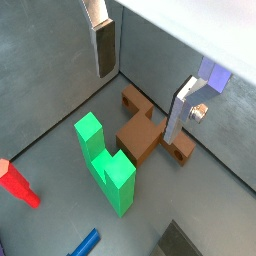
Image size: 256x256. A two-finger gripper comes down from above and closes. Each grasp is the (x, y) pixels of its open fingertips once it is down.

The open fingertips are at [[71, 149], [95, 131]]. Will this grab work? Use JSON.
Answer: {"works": false, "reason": "off_balance"}

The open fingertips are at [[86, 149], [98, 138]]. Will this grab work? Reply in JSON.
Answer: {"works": false, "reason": "too_narrow"}

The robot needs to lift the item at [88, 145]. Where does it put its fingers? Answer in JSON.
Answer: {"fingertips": [[86, 163], [110, 142]]}

